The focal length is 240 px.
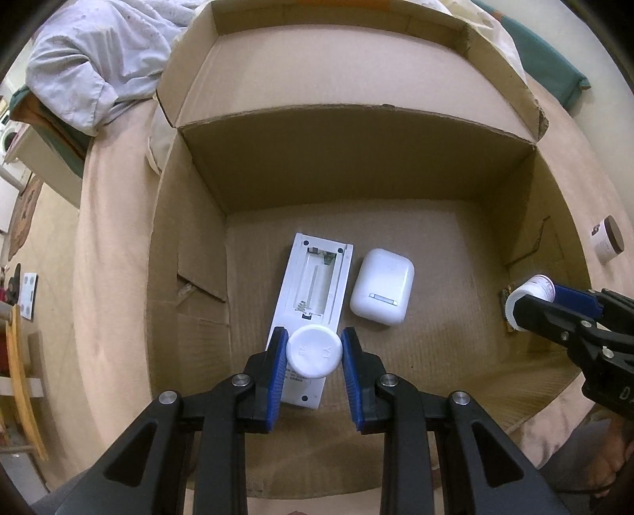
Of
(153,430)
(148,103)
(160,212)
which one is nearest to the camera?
(153,430)

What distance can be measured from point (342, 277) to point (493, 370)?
0.561 feet

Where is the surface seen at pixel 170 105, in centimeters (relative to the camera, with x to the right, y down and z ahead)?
(-8.4, -9.6, 10.0)

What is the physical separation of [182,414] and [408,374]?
0.163 m

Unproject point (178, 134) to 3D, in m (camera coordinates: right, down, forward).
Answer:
(-0.077, -0.076, 0.107)

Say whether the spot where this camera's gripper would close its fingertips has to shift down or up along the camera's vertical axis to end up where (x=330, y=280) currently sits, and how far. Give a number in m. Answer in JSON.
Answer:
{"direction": "up", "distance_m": 0.027}

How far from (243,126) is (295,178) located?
61mm

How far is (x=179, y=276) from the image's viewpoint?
0.109m

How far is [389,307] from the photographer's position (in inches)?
6.44

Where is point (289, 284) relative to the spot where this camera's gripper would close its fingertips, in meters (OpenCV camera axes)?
(-0.017, -0.024, 0.037)

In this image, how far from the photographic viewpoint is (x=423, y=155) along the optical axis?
15.1cm

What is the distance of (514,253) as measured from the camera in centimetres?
18.1

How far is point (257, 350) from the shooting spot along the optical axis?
0.173 m

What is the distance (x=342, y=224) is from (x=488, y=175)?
0.487ft

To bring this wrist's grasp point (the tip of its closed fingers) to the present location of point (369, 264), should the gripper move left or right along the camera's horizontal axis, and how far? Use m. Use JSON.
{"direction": "right", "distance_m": 0.040}

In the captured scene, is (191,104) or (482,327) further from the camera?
(482,327)

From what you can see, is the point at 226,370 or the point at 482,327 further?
the point at 482,327

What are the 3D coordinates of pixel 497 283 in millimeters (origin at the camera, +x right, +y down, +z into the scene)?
(180, 14, 192)

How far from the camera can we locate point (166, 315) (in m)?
0.092

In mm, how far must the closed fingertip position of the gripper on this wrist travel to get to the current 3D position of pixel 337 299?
41

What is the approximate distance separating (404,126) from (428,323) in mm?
148

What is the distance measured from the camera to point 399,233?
20.1 centimetres

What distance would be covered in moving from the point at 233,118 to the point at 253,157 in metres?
0.034

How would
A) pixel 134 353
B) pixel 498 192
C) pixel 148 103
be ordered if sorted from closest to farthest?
pixel 134 353 → pixel 498 192 → pixel 148 103

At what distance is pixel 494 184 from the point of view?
0.600 feet

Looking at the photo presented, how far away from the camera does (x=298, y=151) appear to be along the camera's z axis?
5.55 inches

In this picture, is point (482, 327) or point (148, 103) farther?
point (148, 103)
